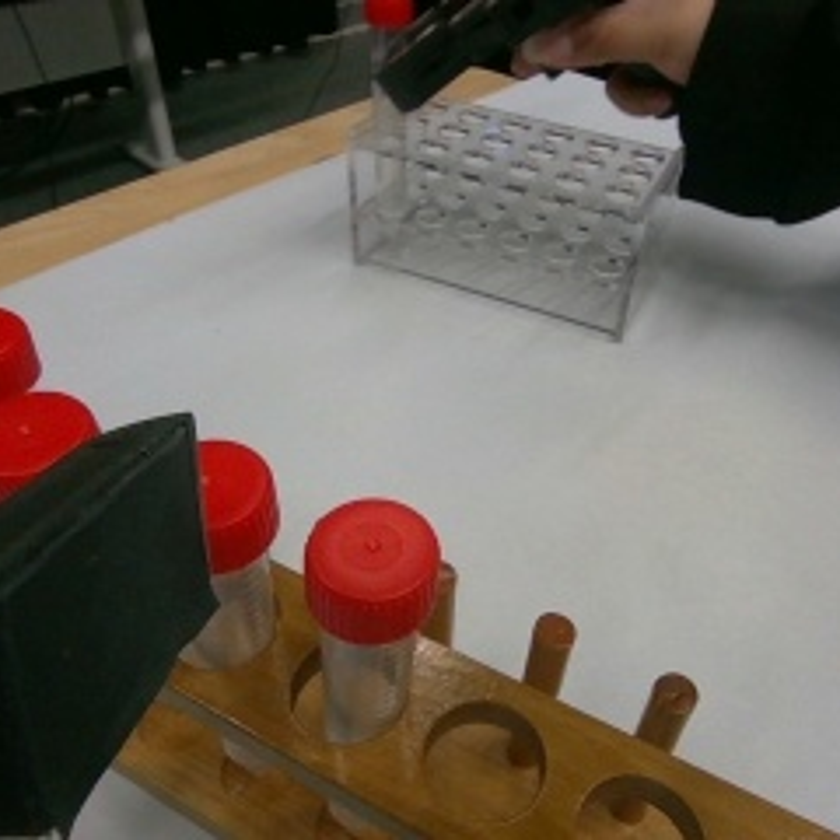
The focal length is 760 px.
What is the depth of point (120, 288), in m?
0.390
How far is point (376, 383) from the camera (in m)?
0.348
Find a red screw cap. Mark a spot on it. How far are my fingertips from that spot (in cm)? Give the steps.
Where the fingertips would meet: at (551, 471), depth ≈ 11.4 cm
Red screw cap: at (243, 512), depth ≈ 12.0 cm
Ahead = object depth − fingertip depth = 12.0 − 11.4 = 0.6 cm
Right of the fingertips ≈ -4.8 cm
Down from the fingertips ≈ 0.7 cm
Total distance = √(ahead² + right² + down²) = √(0.6² + (-4.8)² + 0.7²) = 4.9 cm
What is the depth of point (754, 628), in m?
0.263
